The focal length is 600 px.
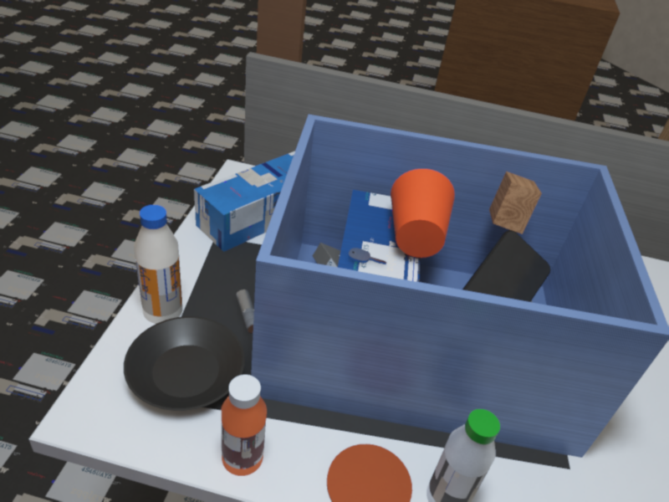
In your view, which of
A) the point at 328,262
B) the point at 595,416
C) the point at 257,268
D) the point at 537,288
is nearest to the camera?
the point at 257,268

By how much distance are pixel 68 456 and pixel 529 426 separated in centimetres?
51.3

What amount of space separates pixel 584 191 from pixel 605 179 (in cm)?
4.5

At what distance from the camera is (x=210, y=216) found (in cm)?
89.4

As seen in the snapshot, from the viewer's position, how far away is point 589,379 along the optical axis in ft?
2.042

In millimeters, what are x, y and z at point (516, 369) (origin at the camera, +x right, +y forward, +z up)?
(190, 628, -123)

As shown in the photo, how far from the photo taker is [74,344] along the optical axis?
1.737 m

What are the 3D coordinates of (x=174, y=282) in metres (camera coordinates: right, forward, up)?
(-0.201, 0.755, -0.039)

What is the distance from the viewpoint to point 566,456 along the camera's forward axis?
71.0 centimetres

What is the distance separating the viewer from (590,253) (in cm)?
76.7

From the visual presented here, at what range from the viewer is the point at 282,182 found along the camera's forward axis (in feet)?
3.071

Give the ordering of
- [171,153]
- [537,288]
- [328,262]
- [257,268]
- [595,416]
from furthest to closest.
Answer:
[171,153] > [328,262] > [537,288] > [595,416] > [257,268]

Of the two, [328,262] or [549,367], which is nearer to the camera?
[549,367]

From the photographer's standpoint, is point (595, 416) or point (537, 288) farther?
point (537, 288)

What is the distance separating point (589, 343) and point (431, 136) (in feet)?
1.123

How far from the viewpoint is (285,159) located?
3.237 feet

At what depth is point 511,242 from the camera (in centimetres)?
74.1

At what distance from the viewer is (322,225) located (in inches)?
35.83

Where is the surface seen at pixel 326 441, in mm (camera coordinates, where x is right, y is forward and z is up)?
(-9, 689, -218)

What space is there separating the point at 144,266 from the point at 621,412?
2.055ft

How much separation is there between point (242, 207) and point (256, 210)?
30 millimetres

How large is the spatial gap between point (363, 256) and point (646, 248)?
70.9 cm
